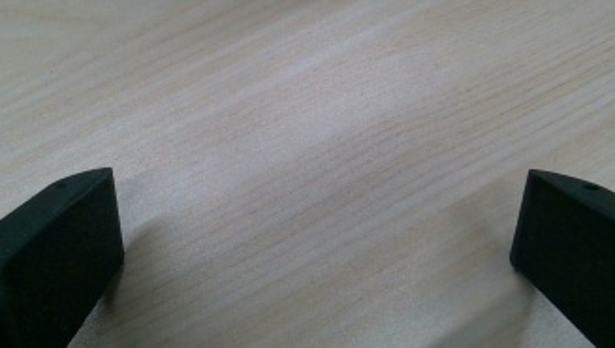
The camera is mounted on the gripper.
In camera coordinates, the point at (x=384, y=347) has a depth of 5 in.
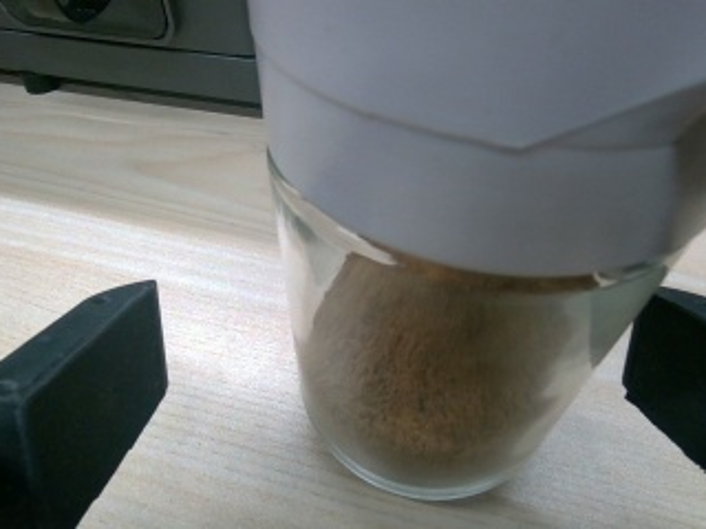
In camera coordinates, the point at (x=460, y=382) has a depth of 3 in.
